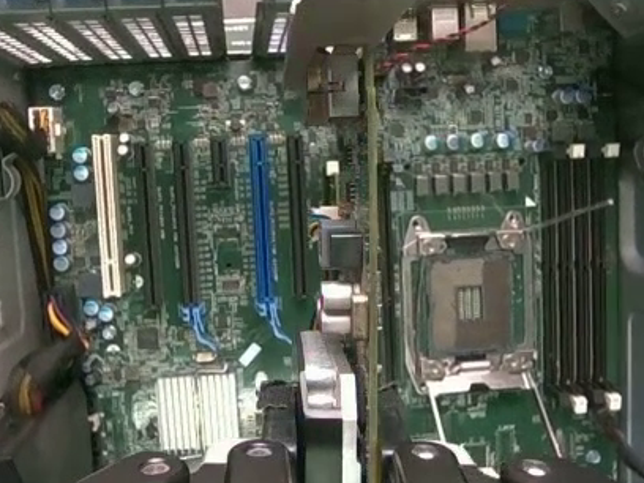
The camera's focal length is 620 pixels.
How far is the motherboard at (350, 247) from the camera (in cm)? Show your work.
Physical span ≈ 31.7 cm
Edges: (54, 258), (614, 238)
Span in pixels = sqrt((614 - 54)^2 + (258 - 238)^2) = 560 px
Depth = focal length * physical span / span in pixels = 620 * 31.7 / 560 = 35.1 cm
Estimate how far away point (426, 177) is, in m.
0.343
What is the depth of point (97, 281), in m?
0.337
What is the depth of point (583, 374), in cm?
36.2
